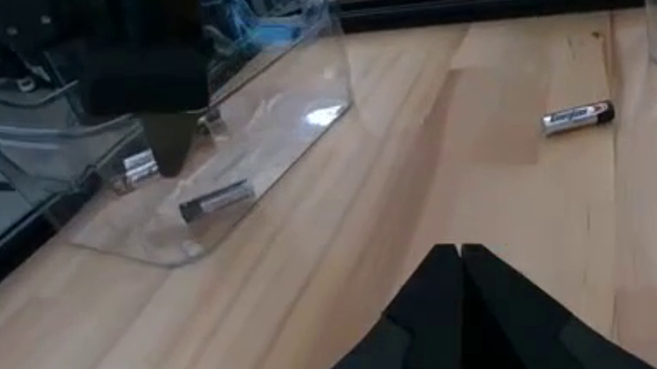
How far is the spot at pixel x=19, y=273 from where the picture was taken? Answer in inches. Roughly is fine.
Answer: 16
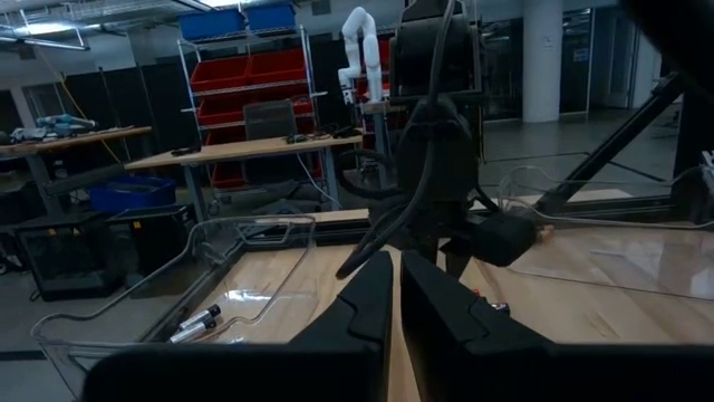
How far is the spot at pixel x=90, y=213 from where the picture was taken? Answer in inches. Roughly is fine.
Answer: 97
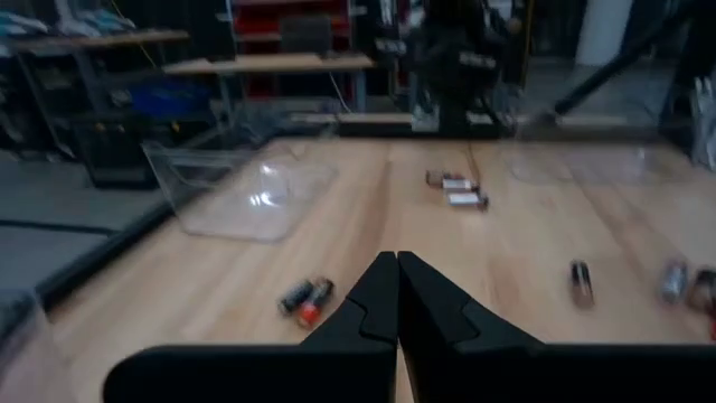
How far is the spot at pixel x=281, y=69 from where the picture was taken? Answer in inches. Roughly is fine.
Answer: 109
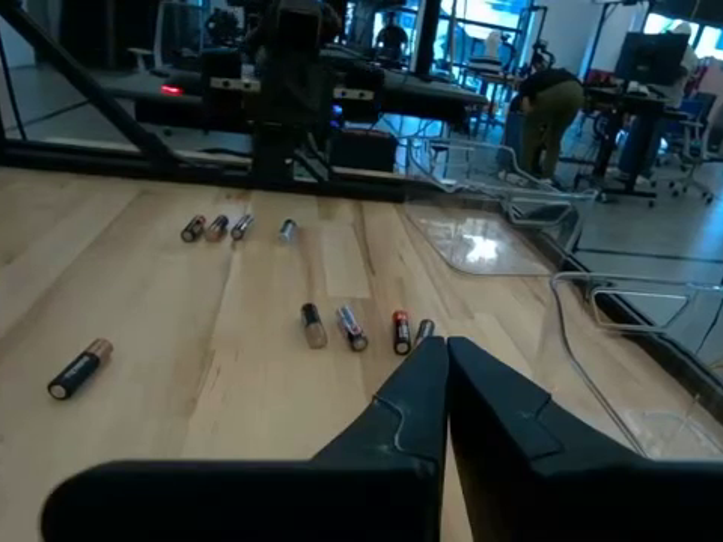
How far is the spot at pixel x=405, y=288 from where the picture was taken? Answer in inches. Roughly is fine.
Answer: 20
